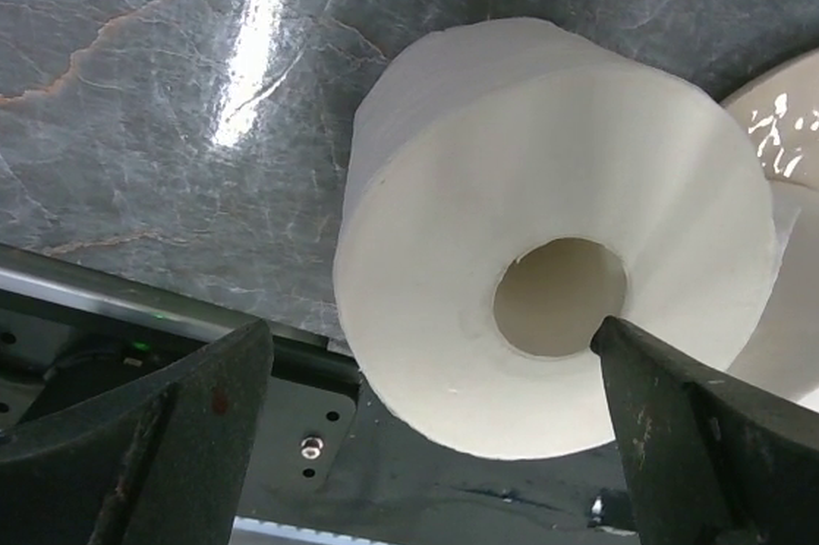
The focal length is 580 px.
In the photo, the roll at pixel 544,185 is found to the right of the gripper.
The roll at pixel 544,185 has a depth from the camera of one hundred twenty-seven millimetres.
